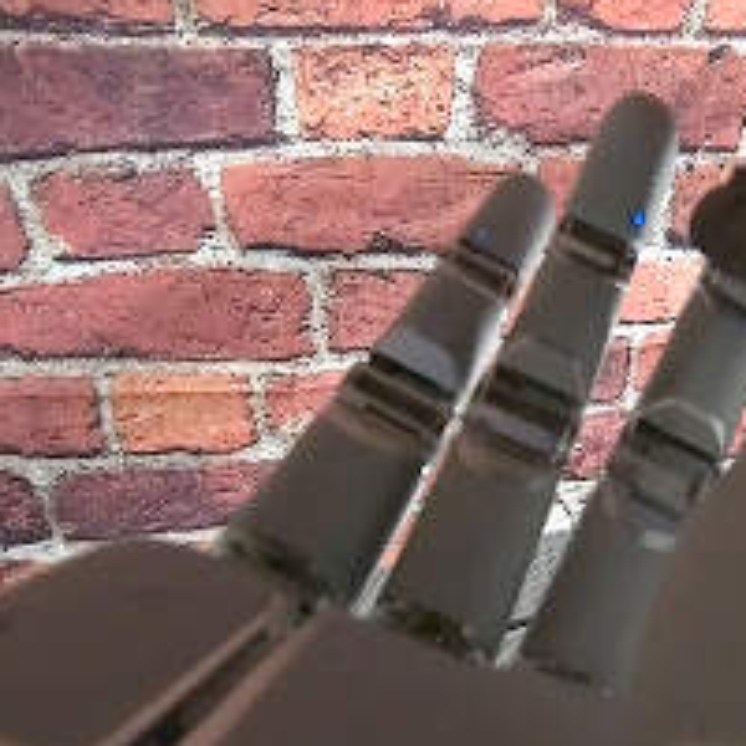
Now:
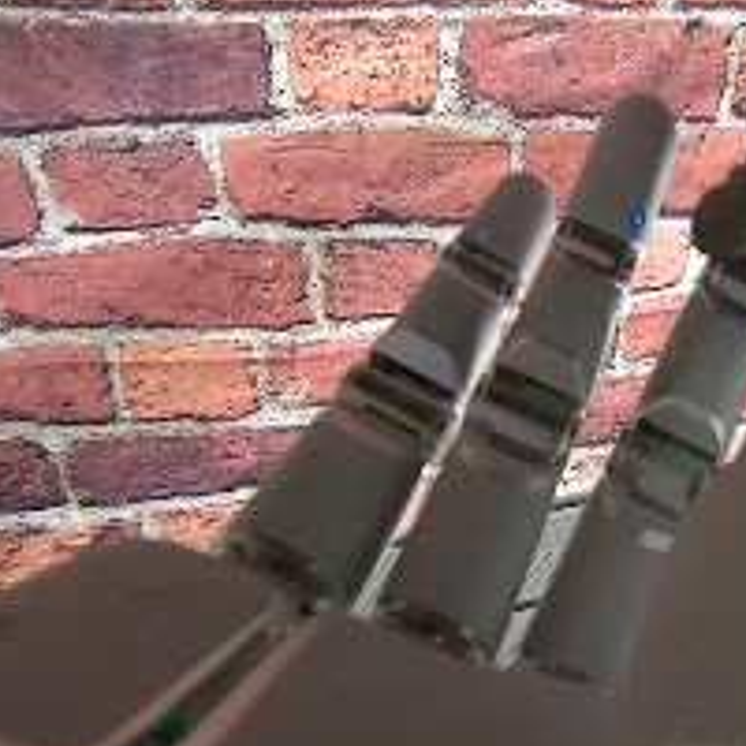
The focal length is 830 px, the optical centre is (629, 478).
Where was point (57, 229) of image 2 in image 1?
[46, 259]
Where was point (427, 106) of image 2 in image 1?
[439, 133]
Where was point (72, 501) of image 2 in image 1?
[58, 535]
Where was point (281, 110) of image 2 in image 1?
[286, 136]
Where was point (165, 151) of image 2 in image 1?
[163, 178]
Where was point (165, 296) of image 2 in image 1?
[160, 326]
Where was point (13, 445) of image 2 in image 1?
out of view
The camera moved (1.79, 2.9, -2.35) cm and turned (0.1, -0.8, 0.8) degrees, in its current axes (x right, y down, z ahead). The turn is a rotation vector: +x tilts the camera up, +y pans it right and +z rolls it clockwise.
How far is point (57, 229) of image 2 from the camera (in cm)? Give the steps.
Match in image 1: (46, 259)
Lens distortion: small, but non-square pixels can throw off triangulation
Estimated depth ≈ 50.6 cm
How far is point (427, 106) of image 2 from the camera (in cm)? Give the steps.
Match in image 1: (439, 133)
Lens distortion: small, but non-square pixels can throw off triangulation
Estimated depth ≈ 53.1 cm
